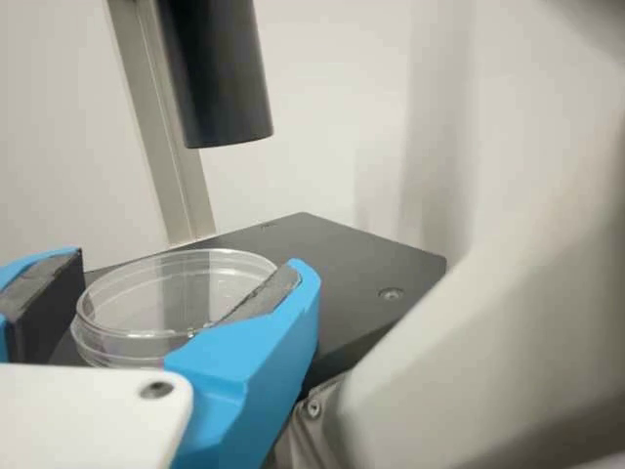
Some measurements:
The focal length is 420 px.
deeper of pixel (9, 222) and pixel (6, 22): Pixel (9, 222).
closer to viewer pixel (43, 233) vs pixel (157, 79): Pixel (157, 79).
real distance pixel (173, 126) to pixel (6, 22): 56 cm.
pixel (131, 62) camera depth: 29 cm.
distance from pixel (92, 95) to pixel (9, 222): 27 cm.
